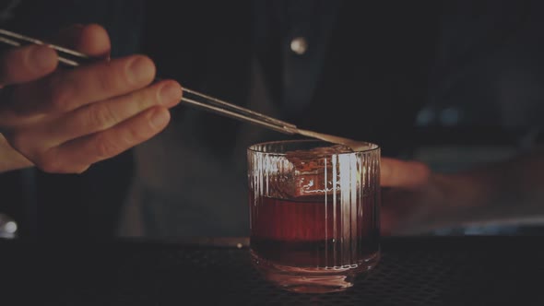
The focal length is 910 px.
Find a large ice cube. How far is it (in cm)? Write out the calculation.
Location: (311, 171)
Edge pixels: (281, 193), (347, 147)
Span in the image = sqrt((347 - 281)**2 + (193 - 147)**2) = 80 px
True span ~ 4.8 cm
Depth = focal length * true span / span in the image = 910 * 4.8 / 80 = 54.6 cm
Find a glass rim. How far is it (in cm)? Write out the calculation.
Location: (295, 141)
Edge pixels: (247, 147), (380, 147)
Span in the image = 380 - 247 = 133 px
True span ~ 8.4 cm
Depth = focal length * true span / span in the image = 910 * 8.4 / 133 = 57.5 cm
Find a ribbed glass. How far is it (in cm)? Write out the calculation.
Location: (313, 212)
Edge pixels: (304, 140), (323, 291)
Span in the image = sqrt((323 - 304)**2 + (291 - 140)**2) = 152 px
True span ~ 9.3 cm
Depth = focal length * true span / span in the image = 910 * 9.3 / 152 = 55.7 cm
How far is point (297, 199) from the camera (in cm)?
55.7
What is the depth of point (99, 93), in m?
0.53
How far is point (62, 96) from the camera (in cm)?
53.7
